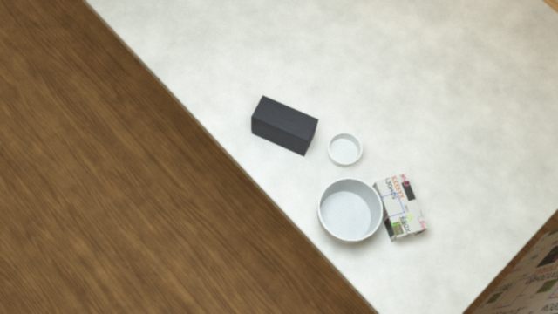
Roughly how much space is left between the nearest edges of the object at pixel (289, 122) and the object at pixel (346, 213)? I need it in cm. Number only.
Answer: 7.7
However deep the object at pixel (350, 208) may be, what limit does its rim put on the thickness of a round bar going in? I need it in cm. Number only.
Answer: 10.2
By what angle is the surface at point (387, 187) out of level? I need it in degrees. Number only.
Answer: 0
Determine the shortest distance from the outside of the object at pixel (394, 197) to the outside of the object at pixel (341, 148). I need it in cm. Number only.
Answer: 5.1
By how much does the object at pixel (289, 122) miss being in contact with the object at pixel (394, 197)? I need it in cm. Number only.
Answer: 13.2
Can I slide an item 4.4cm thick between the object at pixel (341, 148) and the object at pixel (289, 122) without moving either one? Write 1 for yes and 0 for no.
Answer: 0
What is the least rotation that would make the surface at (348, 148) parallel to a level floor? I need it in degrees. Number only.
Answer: 0
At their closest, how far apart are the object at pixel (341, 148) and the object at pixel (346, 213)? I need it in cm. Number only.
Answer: 3.8
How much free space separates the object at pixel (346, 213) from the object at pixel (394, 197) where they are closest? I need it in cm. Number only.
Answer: 1.0
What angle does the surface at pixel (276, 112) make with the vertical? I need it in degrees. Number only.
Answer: 90
